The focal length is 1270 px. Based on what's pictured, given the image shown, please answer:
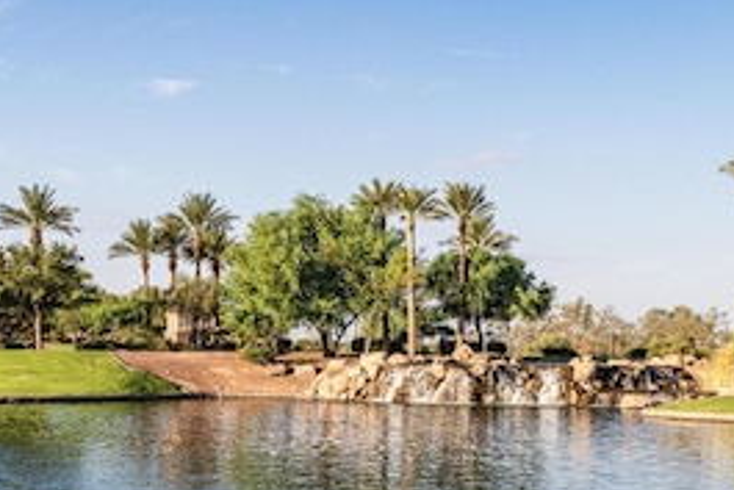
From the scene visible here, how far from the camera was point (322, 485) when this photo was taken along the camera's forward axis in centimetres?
3853

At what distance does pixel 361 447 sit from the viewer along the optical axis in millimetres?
53272

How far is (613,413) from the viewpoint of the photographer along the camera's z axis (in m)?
80.2

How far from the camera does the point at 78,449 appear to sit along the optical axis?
161ft

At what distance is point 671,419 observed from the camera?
72891 millimetres

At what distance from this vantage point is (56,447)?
49872 mm

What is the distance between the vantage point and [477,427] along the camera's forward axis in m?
66.6

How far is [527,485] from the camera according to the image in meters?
39.7

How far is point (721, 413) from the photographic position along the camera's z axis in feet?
232
